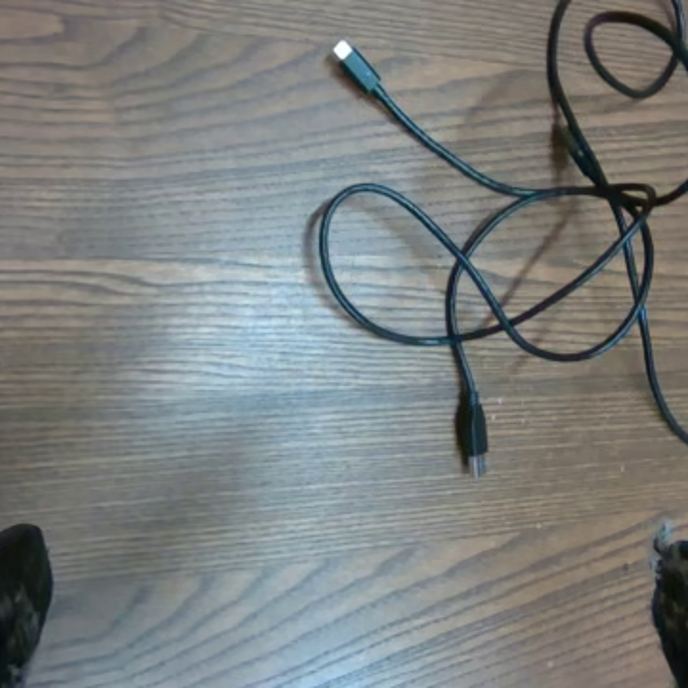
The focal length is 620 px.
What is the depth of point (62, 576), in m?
0.297
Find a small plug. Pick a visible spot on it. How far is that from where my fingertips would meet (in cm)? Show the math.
Where the fingertips would meet: pixel (355, 564), depth ~ 9.5 cm
Small plug: pixel (356, 67), depth ~ 34.3 cm
Ahead = object depth - fingertip depth = 34.3 - 9.5 = 24.8 cm
Right of the fingertips ~ -0.2 cm
Down from the fingertips ~ -18.7 cm
Distance = sqrt(ahead**2 + right**2 + down**2) = sqrt(24.8**2 + (-0.2)**2 + (-18.7)**2) = 31.1 cm
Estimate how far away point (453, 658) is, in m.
0.355
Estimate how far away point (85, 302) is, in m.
0.305
